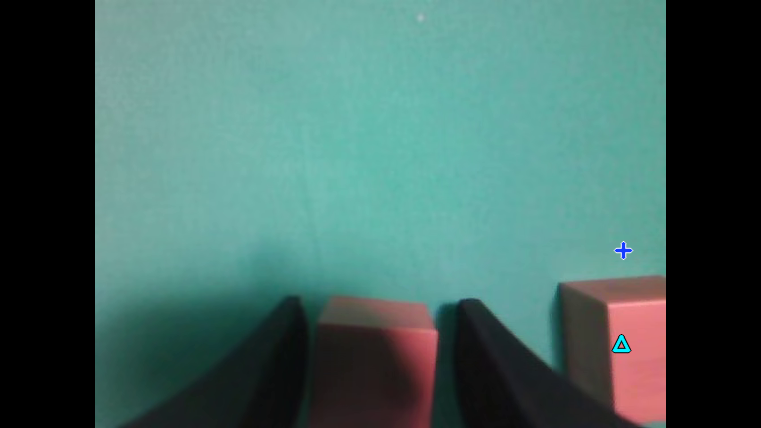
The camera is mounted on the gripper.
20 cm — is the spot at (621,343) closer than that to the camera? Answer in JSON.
{"estimate": true}
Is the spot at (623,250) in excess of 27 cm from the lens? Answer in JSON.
{"estimate": false}
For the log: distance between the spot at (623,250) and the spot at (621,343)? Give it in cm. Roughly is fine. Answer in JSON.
{"estimate_cm": 3}
